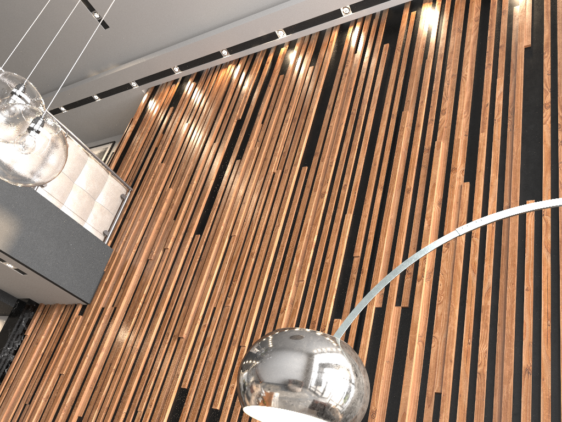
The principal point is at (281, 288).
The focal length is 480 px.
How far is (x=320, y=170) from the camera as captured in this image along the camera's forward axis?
3.89m

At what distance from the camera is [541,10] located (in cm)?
365

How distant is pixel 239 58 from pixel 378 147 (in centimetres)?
270

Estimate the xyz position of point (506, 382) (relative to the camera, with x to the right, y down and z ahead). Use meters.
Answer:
(1.14, 0.47, 2.44)

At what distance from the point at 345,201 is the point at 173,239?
167 centimetres

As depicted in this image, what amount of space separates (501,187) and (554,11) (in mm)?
1640

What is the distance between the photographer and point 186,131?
5.24 meters

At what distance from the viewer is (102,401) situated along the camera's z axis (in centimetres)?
379

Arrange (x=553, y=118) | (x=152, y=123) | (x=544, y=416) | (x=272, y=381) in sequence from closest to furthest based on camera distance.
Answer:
(x=272, y=381)
(x=544, y=416)
(x=553, y=118)
(x=152, y=123)

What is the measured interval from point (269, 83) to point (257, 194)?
147 centimetres

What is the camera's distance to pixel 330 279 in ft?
10.9

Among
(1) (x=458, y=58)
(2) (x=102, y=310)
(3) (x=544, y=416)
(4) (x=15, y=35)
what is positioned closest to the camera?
(3) (x=544, y=416)

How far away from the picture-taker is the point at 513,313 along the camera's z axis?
2.59 m

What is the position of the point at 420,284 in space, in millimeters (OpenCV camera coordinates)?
(850, -27, 2934)

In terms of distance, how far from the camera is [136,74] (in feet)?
19.7

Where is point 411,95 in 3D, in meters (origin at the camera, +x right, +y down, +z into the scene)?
(1.04, -1.55, 3.84)

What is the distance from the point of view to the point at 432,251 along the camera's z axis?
304 cm

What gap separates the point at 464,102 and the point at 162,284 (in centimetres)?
278

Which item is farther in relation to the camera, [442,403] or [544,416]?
[442,403]

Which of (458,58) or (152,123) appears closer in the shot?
(458,58)

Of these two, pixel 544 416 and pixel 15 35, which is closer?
pixel 544 416

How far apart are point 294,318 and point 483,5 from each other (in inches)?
122

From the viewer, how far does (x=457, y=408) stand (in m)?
2.49
